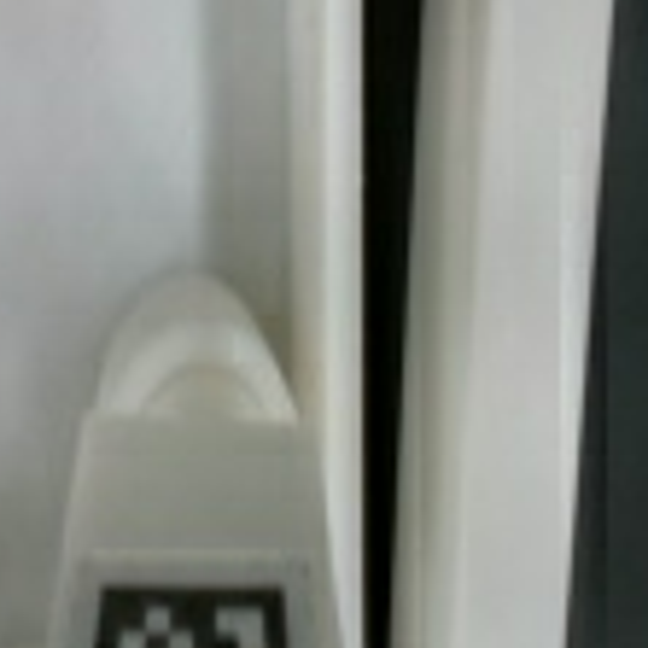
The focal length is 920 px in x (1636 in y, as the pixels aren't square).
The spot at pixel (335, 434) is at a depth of 14.8 centimeters.
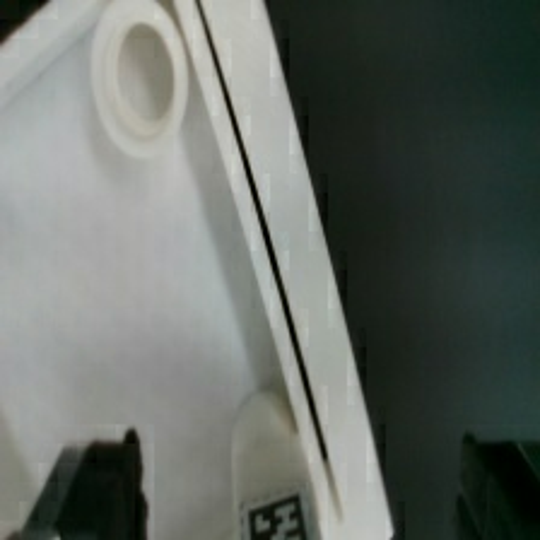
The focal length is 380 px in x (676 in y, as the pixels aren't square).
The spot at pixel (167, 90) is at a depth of 16.2 centimeters.
